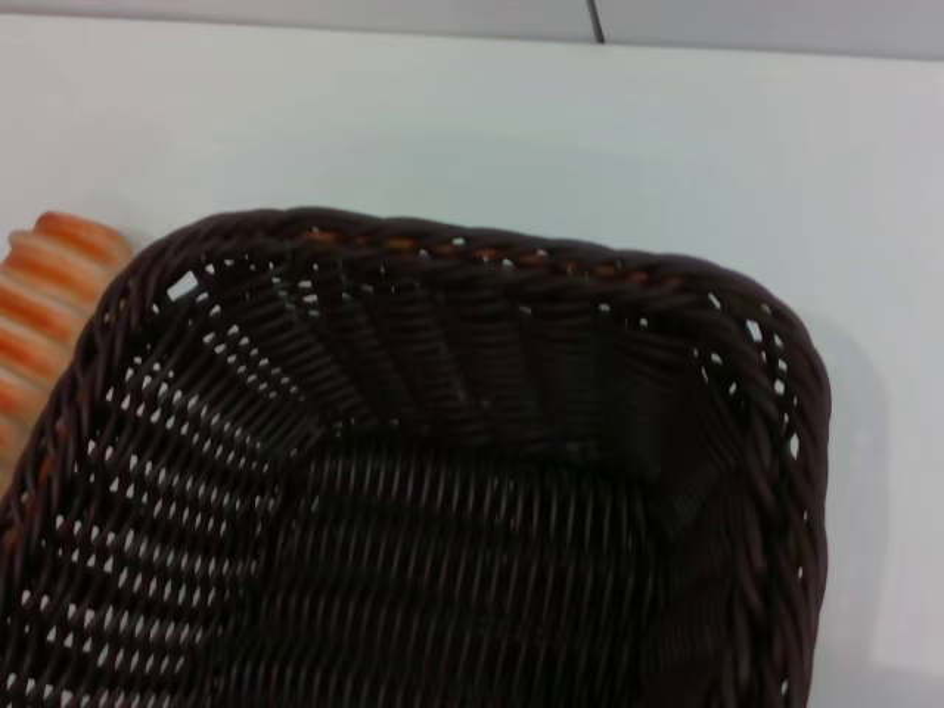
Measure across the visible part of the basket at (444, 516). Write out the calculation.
True size ≈ 20.4 cm
Edge pixels: (21, 457), (826, 457)
Size in the image = 826 - 21 = 805 px
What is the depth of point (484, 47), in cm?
39.8
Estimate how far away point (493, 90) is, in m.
0.386
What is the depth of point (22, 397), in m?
0.346
